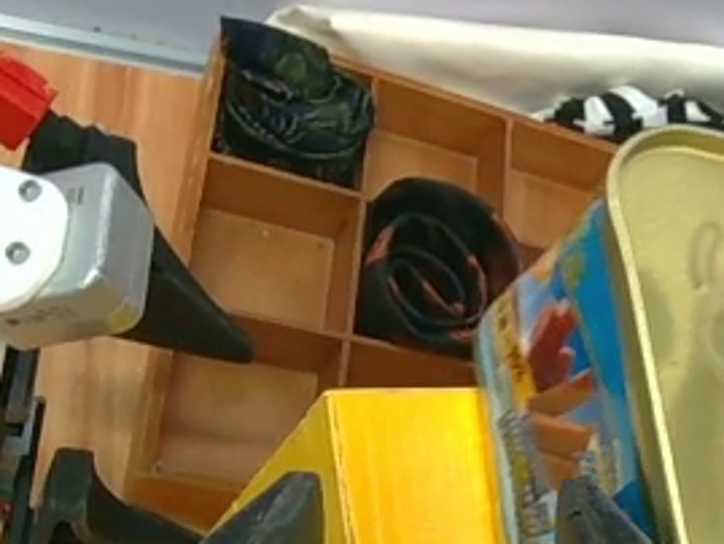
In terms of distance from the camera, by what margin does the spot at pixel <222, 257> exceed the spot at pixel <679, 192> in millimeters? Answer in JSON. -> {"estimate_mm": 421}
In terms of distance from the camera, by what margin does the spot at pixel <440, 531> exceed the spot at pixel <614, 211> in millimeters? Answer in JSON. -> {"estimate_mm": 25}
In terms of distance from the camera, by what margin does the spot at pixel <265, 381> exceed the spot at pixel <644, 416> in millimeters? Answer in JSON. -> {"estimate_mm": 415}
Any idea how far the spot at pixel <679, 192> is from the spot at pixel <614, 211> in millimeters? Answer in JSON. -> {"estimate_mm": 14}
